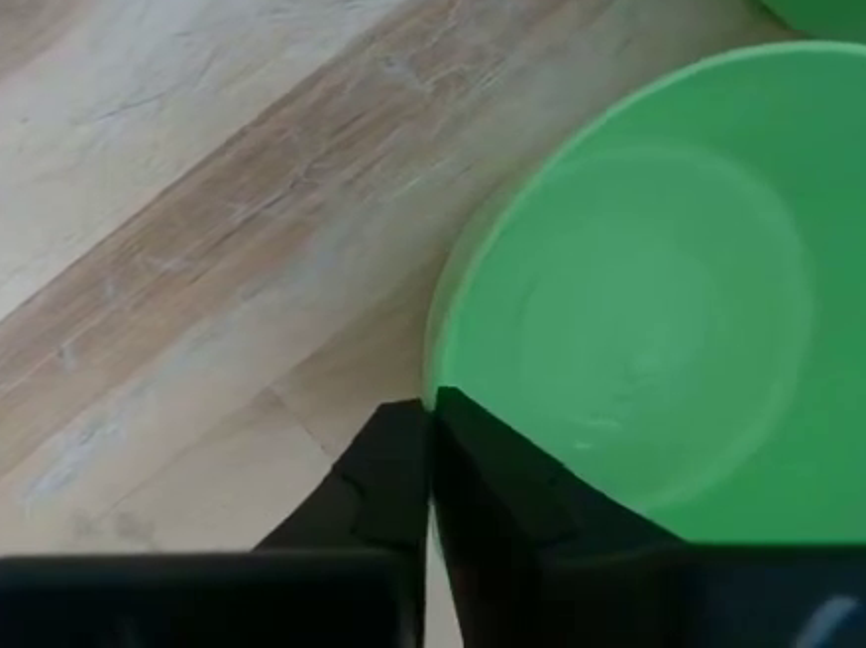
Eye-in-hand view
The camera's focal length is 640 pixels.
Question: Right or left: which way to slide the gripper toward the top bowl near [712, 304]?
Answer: Right

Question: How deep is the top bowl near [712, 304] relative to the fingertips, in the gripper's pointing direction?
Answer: 3.7 centimetres

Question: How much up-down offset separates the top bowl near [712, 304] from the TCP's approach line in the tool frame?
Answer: 0.5 centimetres up

